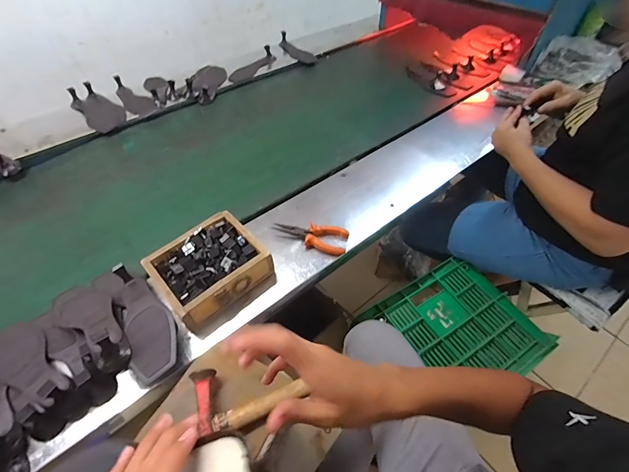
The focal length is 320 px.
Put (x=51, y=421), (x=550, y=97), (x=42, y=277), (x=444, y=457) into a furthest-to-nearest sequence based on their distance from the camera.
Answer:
1. (x=550, y=97)
2. (x=42, y=277)
3. (x=444, y=457)
4. (x=51, y=421)

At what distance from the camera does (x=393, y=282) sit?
147.9 cm

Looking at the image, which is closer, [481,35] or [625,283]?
[625,283]

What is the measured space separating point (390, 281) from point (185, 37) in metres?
1.712

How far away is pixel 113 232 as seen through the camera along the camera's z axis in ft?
2.343

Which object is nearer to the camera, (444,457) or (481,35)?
(444,457)

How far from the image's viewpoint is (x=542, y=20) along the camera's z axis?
0.959 m

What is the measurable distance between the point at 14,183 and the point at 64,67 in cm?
106.7

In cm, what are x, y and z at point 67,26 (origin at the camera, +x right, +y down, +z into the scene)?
(-113.1, -95.9, 146.4)

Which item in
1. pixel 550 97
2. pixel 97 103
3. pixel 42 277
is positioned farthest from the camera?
pixel 97 103

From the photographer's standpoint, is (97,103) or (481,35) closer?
(97,103)

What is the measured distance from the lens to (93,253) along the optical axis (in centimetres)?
68.2

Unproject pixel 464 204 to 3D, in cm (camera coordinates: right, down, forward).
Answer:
(42.2, -9.0, 89.9)

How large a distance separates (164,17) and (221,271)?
1742mm

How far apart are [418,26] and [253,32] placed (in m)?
1.137

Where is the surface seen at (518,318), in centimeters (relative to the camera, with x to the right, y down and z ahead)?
(49.5, 20.0, 77.6)

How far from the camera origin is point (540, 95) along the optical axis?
0.707m

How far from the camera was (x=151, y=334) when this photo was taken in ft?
1.581

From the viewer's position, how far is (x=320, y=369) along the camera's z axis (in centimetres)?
27.9

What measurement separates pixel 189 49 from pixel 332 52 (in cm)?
100.0

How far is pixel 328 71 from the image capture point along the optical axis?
1.216 meters

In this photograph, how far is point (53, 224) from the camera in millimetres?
728

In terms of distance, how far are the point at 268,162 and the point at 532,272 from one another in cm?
73.1
